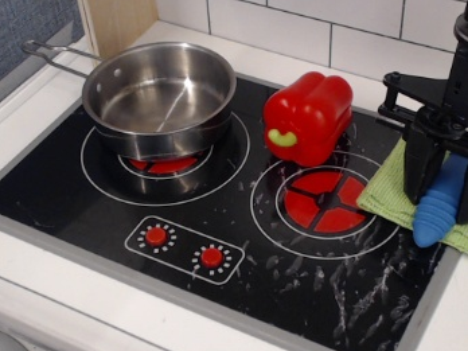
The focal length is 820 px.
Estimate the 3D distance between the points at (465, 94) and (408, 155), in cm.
5.0
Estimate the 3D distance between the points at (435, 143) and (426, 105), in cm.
2.3
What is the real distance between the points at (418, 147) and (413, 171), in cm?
1.7
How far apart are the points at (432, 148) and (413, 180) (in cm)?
2.3
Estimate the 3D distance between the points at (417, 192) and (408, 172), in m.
0.013
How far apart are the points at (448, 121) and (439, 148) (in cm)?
1.6
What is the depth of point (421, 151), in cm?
44.4
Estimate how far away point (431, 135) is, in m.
0.437
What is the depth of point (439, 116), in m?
0.444
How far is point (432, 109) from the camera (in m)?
0.445
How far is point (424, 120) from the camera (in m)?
0.441
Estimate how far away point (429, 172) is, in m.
0.462
